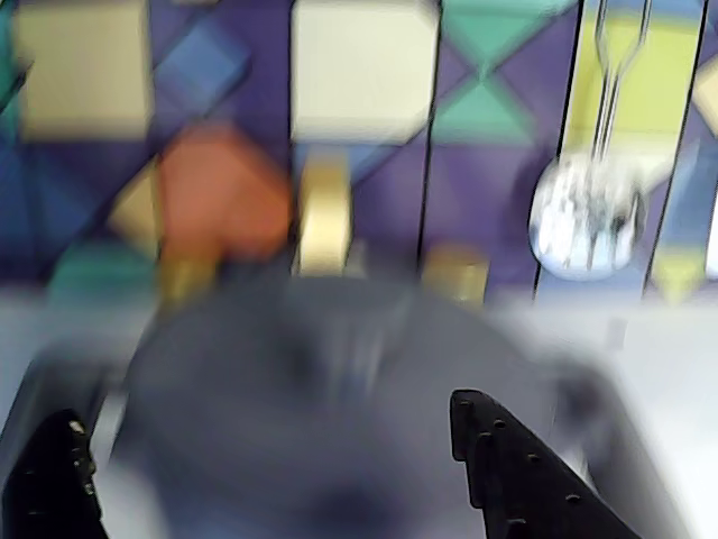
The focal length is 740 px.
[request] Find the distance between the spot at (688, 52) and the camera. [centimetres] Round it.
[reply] 29 centimetres
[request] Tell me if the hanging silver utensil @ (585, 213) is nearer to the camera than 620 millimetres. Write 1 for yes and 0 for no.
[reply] 1
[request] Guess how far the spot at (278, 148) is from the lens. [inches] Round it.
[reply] 12 inches
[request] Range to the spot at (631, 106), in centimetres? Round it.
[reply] 30 centimetres
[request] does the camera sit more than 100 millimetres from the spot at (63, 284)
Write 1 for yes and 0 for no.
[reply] 1
